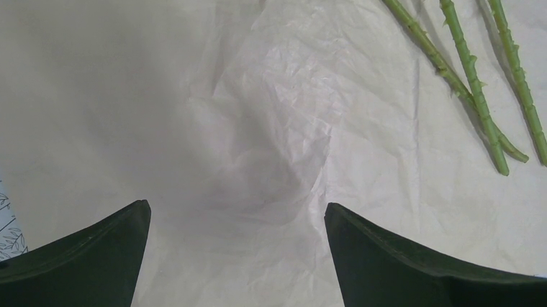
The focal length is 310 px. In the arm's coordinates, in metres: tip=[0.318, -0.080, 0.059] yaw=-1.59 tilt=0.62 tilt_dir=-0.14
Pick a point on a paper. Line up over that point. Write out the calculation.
Paper: at (238, 107)
Going straight down, the gripper lands at: (233, 181)
Offset right in the picture ≈ 0.002 m
Offset up in the picture ≈ 0.045 m
Picture right, in the arm's axes = (cos(yaw), sin(yaw)) = (cos(-1.59), sin(-1.59)) = (-0.019, -1.000)
Picture up, in the arm's axes = (-sin(yaw), cos(yaw)) = (1.000, -0.019)
Move = offset right * picture right + offset up * picture up = 0.002 * (-0.019, -1.000) + 0.045 * (1.000, -0.019) = (0.045, -0.003) m
Target = tip + move = (0.318, -0.080) + (0.045, -0.003) = (0.363, -0.083) m
Distance to move = sqrt(0.045^2 + (-0.003)^2) = 0.045 m
Lined up already (within 0.02 m)? 0.045 >= 0.02, so no
